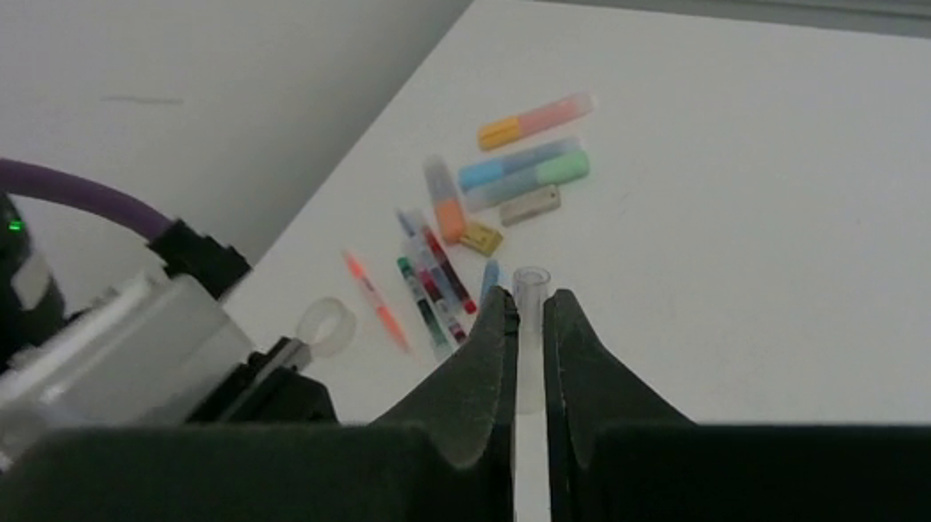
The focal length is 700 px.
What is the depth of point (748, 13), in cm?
69.0
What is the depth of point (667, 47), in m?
0.673
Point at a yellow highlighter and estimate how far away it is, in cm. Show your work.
Pixel: (574, 105)
Opposite edges: (479, 141), (592, 99)
Span in the image = sqrt((592 - 479)^2 + (141 - 99)^2) = 121 px
Real span: about 11.6 cm
Distance = focal length * real span / span in the image = 700 * 11.6 / 121 = 67.1 cm
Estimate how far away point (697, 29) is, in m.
0.673
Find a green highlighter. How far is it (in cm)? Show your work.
Pixel: (571, 166)
Opposite edges: (463, 201), (587, 161)
Span in the image = sqrt((587 - 463)^2 + (201 - 161)^2) = 130 px
Real span: about 12.2 cm
Distance = focal length * real span / span in the image = 700 * 12.2 / 130 = 65.7 cm
